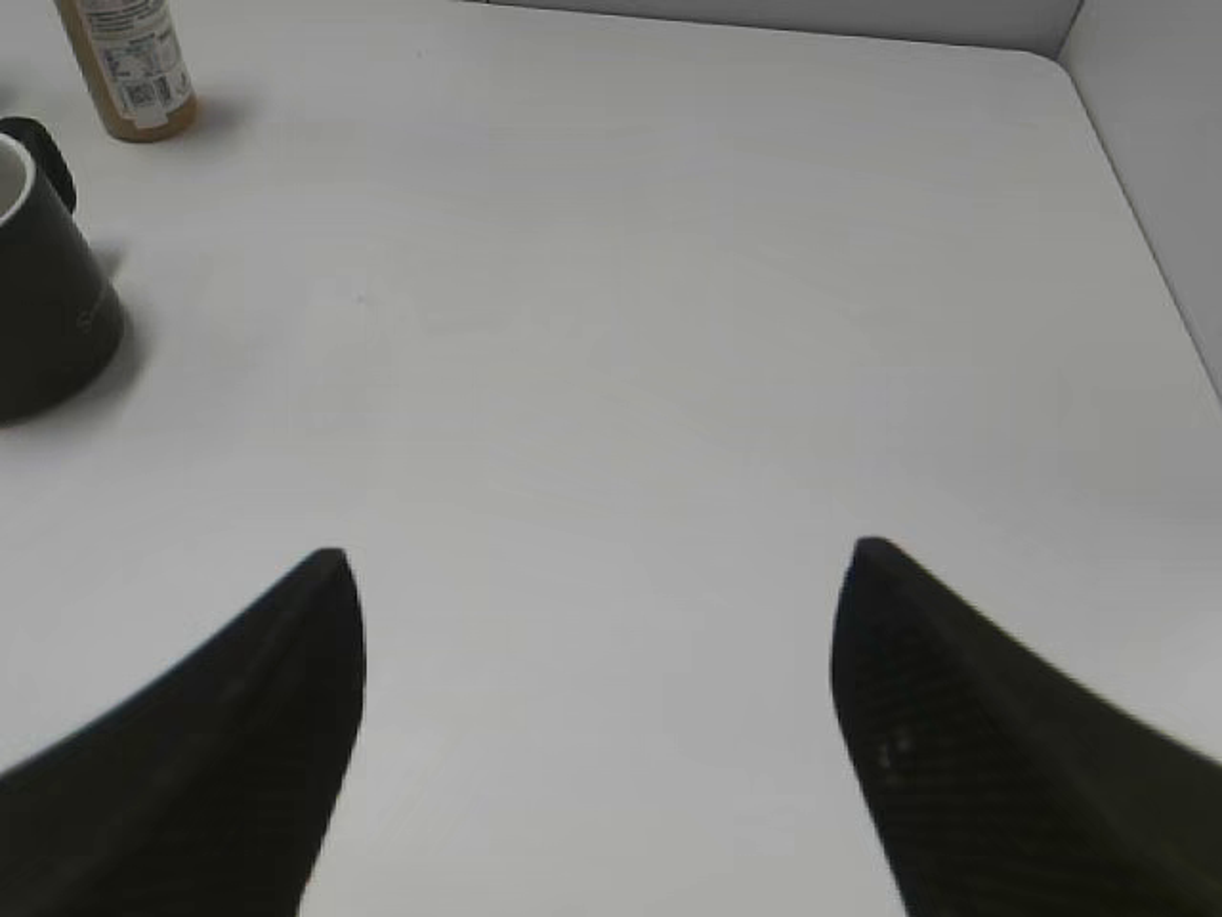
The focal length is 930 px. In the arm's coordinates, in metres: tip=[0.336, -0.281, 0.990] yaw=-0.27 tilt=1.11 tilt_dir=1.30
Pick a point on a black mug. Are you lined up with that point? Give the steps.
Black mug: pixel (62, 316)
Spot straight below the gripper: below the picture
Error right in the picture ≈ -0.211 m
Error up in the picture ≈ 0.218 m
Picture right, in the arm's axes = (cos(yaw), sin(yaw)) = (cos(-0.27), sin(-0.27)) = (0.964, -0.267)
Picture up, in the arm's axes = (-sin(yaw), cos(yaw)) = (0.267, 0.964)
Move = error right × picture right + error up × picture up = -0.211 × (0.964, -0.267) + 0.218 × (0.267, 0.964) = (-0.145, 0.266) m
Target = tip + move = (0.336, -0.281) + (-0.145, 0.266) = (0.191, -0.015) m
Length of the move = √((-0.145)² + 0.266²) = 0.303 m
Lined up (within 0.02 m)? 0.303 ≥ 0.02, so no
